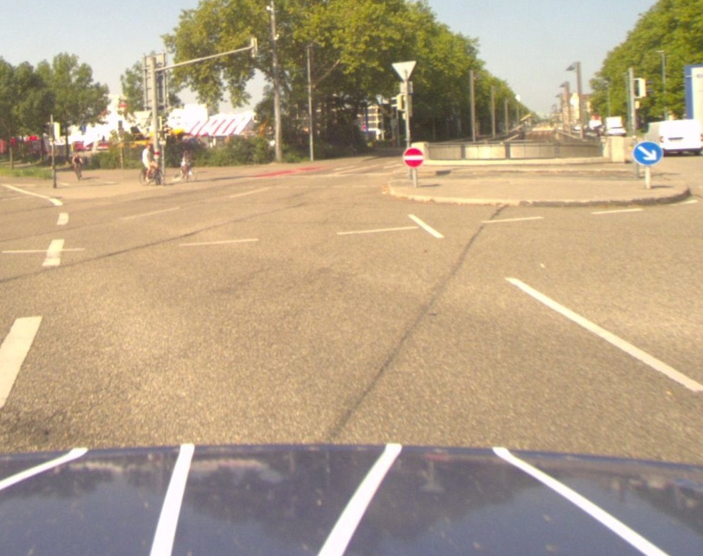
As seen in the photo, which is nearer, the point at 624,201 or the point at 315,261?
the point at 315,261

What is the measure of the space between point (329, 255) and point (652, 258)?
4.29 metres

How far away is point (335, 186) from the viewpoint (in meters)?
23.0

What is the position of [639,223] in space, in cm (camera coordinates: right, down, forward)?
(521, -120, 1364)

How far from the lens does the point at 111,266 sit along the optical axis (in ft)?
28.2

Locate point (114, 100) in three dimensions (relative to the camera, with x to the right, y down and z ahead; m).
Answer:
(-20.06, -14.52, 47.42)

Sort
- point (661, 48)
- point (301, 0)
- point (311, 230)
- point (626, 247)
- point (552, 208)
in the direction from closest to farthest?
point (626, 247)
point (311, 230)
point (552, 208)
point (301, 0)
point (661, 48)

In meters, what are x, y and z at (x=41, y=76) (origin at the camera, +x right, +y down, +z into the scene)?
(-22.27, -13.87, 38.55)

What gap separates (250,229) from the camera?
1244cm

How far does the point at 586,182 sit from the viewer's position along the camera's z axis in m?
22.2

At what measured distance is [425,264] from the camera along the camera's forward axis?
891cm

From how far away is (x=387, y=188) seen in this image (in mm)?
20942

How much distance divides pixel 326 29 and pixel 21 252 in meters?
48.3

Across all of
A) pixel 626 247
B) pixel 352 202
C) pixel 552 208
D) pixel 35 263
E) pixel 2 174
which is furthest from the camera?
pixel 2 174

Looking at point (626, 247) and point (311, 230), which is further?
point (311, 230)

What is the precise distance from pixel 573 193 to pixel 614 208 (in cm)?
262

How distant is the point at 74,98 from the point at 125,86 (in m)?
8.06

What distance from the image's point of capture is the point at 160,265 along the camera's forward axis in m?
8.67

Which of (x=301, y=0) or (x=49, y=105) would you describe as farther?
(x=301, y=0)

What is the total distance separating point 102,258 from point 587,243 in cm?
763

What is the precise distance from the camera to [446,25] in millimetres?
78884

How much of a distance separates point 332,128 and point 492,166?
27975 millimetres

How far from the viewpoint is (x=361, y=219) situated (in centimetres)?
1399
